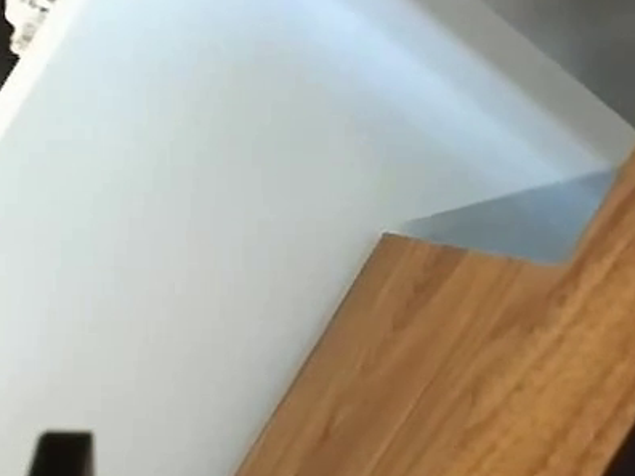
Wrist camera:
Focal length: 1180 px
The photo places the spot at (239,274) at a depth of 0.947 m.
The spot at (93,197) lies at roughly 0.902 m from the camera.
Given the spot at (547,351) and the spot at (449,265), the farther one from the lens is the spot at (449,265).
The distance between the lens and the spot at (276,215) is 0.956 m.
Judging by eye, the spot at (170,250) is 0.925 m from the camera.
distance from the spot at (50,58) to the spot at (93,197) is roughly 0.110 m
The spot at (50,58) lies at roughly 0.886 m from the camera.
